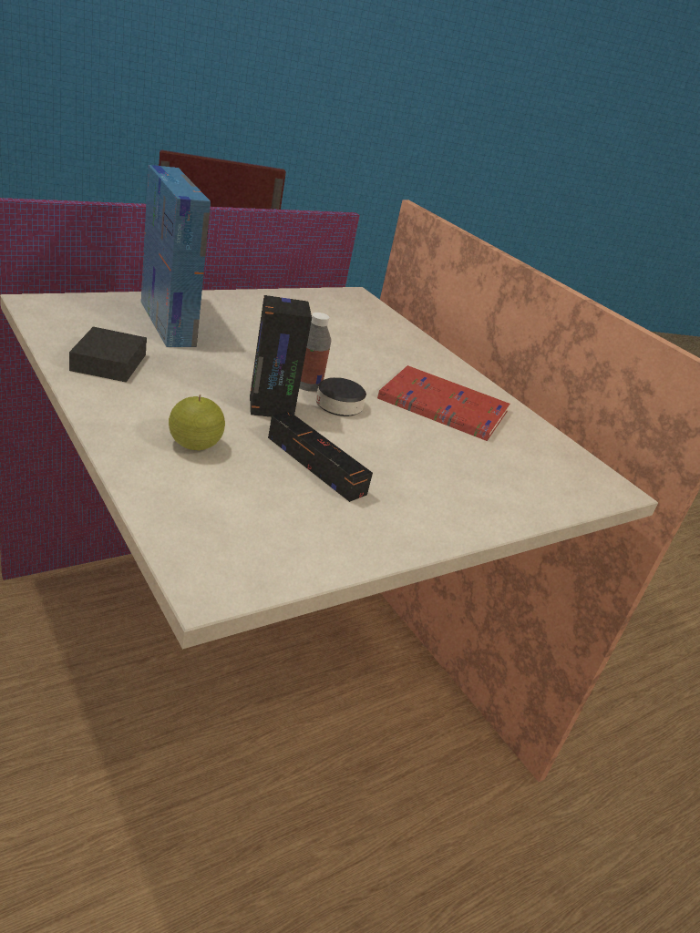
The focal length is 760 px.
The range from the camera to the bottle near column 316, row 353 is 1.33 metres.
The z-distance from the camera to the box near column 174, row 254 is 1.32 metres.
The real-world distance between the can near column 341, row 396 and the bottle near column 316, row 353 is approximately 0.10 metres.
In this photo, of point column 161, row 247 and point column 396, row 479, the more distant one is point column 161, row 247.
The can near column 341, row 396 sits 1.30 metres from the camera.
Looking through the camera, point column 322, row 335 is about 1.32 metres away.
The distance from the camera to point column 263, row 890 is 1.41 metres.
